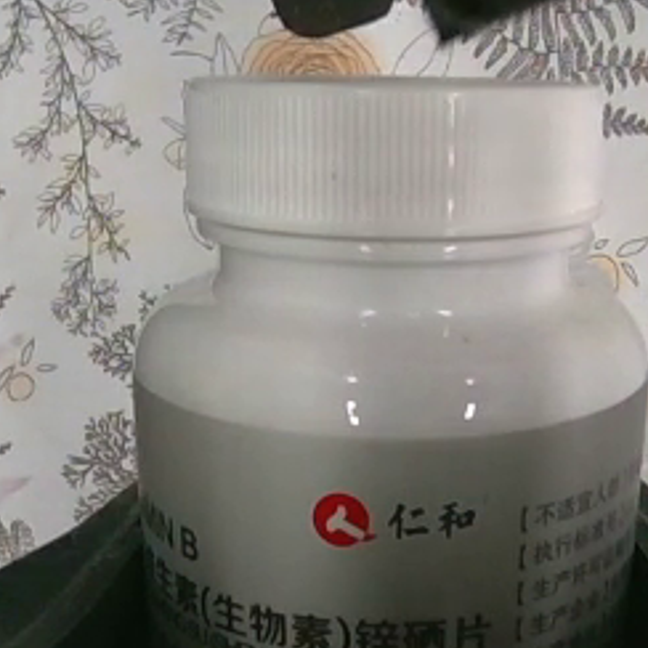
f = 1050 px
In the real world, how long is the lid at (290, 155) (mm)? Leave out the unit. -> 35
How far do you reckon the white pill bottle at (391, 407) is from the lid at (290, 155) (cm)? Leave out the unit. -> 2.1
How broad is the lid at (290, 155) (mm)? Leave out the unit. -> 12
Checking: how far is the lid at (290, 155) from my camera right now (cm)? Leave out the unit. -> 8.2
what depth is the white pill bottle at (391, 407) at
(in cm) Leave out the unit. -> 8.1
